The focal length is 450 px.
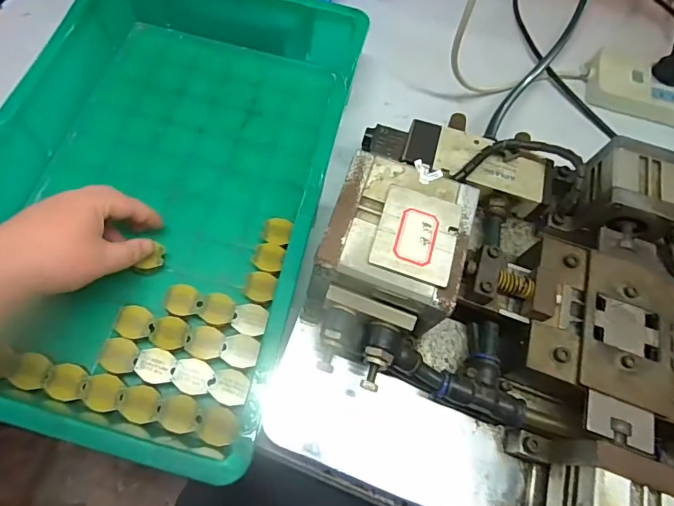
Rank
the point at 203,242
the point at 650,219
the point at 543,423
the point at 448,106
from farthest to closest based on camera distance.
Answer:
1. the point at 448,106
2. the point at 203,242
3. the point at 650,219
4. the point at 543,423

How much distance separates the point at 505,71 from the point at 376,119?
17.0cm

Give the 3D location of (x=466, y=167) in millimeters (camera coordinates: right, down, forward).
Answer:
(108, -75, 387)

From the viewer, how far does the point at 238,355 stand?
1.215 feet

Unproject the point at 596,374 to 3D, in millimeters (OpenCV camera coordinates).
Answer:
(165, 75, 316)

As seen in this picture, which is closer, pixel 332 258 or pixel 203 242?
pixel 332 258

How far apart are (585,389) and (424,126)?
0.780 ft

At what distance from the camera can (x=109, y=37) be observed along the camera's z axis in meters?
0.456

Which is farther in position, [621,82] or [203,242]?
[621,82]

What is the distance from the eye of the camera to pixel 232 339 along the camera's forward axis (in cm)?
37.4

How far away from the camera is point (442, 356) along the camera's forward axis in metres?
0.369

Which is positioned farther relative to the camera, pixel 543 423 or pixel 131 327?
pixel 131 327

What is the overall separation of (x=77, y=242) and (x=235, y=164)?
0.189 meters

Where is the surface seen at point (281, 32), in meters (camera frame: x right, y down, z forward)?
(-0.062, -0.248, 0.479)

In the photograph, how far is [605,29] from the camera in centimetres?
60.2

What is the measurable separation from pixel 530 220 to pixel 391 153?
13.8 cm

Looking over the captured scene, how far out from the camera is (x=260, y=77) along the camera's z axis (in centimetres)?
49.4

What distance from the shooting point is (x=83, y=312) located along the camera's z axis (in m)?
0.378

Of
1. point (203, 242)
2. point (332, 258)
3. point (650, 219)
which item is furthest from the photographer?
point (203, 242)

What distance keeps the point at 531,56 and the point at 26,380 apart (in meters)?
0.608

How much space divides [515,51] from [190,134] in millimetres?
400

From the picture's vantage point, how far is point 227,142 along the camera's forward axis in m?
0.461

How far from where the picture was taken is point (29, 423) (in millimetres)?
282
